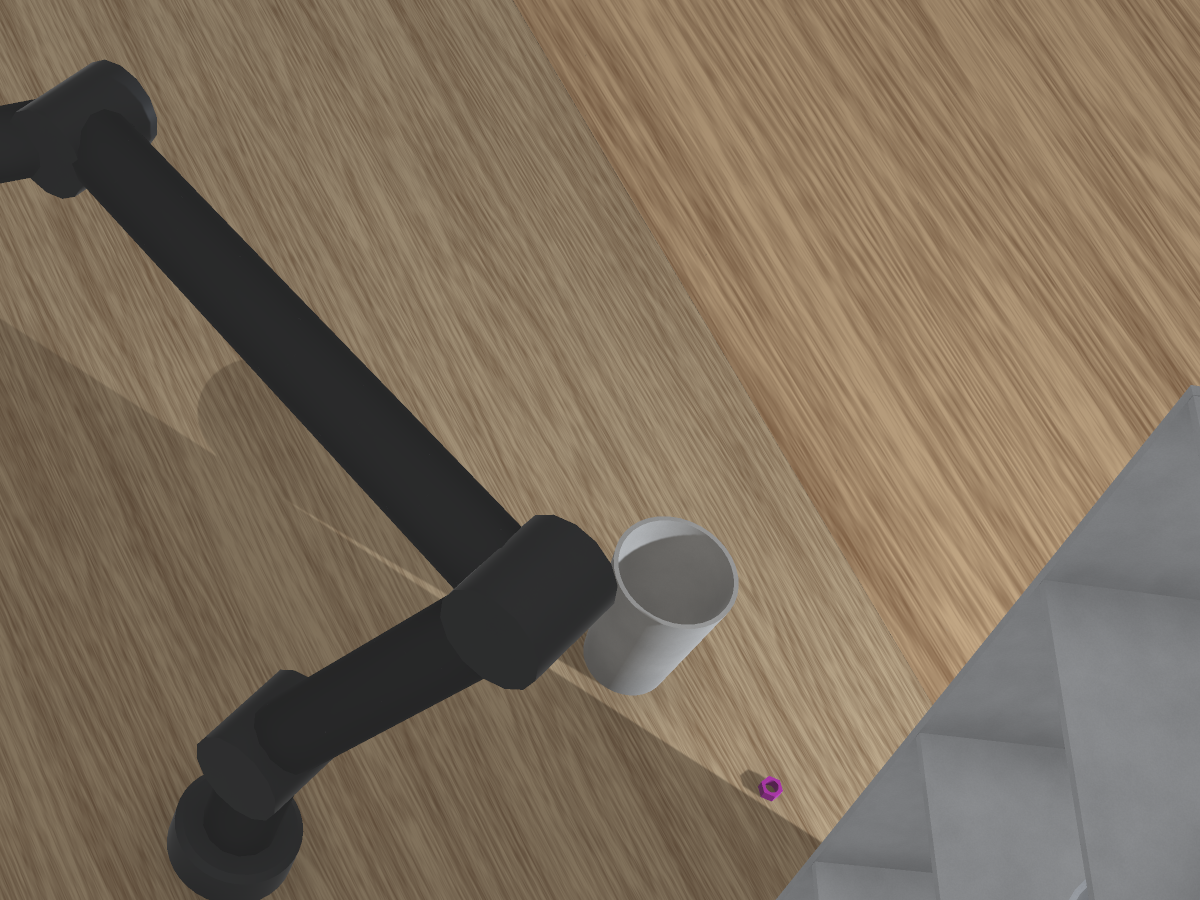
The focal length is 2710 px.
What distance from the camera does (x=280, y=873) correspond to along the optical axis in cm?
153.5

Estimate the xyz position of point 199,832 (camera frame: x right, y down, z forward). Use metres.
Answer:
(-0.226, 0.216, 1.529)

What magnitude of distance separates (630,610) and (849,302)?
4.668 ft

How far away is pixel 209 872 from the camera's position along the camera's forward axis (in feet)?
4.989

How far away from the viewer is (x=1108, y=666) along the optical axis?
1242 millimetres

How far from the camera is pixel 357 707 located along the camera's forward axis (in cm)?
134.9

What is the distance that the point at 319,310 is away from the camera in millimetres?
1808

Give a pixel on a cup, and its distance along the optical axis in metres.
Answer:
[669, 589], 1.707 metres

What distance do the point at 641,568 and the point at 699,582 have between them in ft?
0.124

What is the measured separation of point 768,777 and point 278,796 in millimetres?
380

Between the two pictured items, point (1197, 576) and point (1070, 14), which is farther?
point (1070, 14)

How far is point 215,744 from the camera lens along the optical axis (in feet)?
4.728

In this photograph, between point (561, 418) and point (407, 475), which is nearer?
point (407, 475)

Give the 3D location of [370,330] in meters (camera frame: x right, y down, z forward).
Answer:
(-0.153, -0.080, 1.811)

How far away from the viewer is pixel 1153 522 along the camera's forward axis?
122.3cm

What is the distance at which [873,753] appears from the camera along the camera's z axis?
1.739 metres

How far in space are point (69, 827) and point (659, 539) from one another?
397 millimetres

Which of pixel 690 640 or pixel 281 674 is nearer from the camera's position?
pixel 281 674
